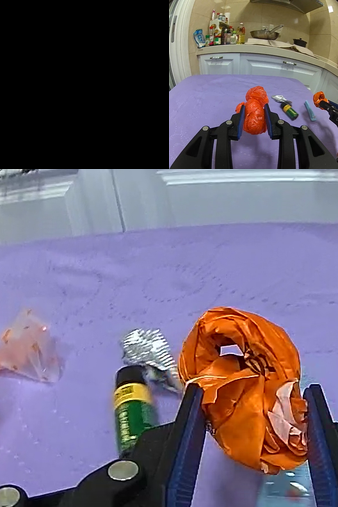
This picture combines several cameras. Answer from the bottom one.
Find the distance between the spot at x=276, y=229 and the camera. Roughly 39.9 cm.
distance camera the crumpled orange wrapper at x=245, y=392 Roughly 11.9 cm.
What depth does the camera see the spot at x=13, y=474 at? Roughly 21.6 cm.
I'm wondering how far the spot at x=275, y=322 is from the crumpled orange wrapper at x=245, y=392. Roughly 16.8 cm.
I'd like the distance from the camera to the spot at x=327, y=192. Roughly 51.3 cm.
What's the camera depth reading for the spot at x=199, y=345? Roughly 13.2 cm.
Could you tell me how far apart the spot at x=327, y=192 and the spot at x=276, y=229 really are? Roughly 18.7 cm.
